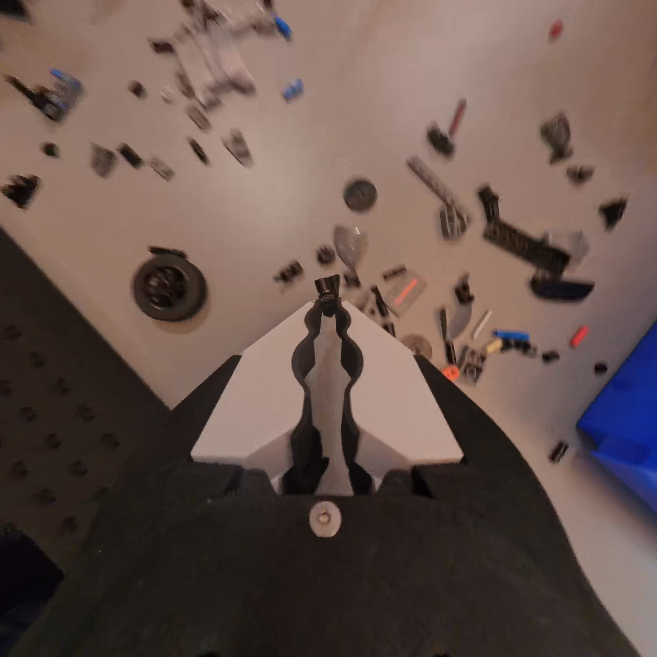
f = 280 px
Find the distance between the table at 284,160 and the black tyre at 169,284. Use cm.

about 11.8 centimeters

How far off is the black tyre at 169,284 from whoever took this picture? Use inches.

about 6.9 inches

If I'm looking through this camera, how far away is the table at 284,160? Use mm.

about 198 millimeters

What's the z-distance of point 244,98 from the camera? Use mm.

about 197 millimeters

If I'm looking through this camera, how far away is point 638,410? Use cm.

about 17.0 centimeters

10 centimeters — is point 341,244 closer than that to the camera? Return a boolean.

false

